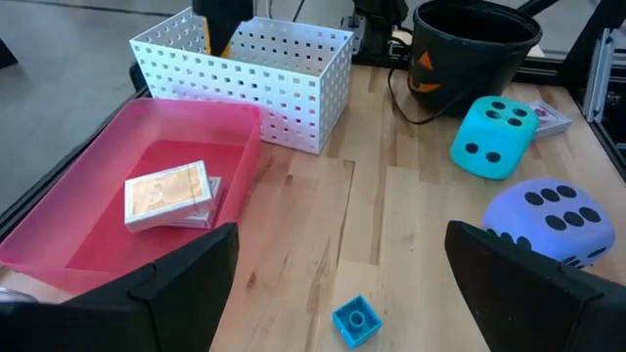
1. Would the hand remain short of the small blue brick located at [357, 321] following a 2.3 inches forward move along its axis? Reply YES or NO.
YES
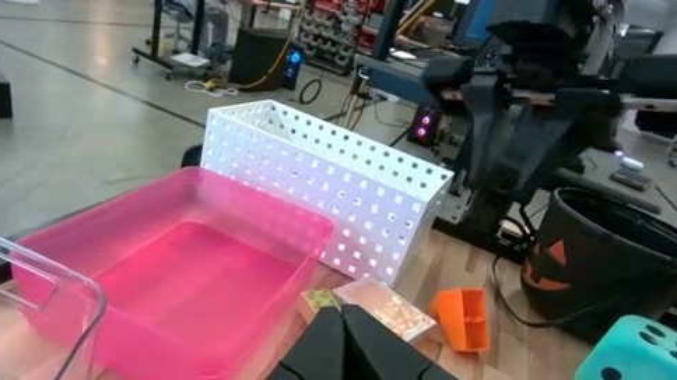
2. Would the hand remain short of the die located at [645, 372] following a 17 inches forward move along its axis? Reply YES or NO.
NO
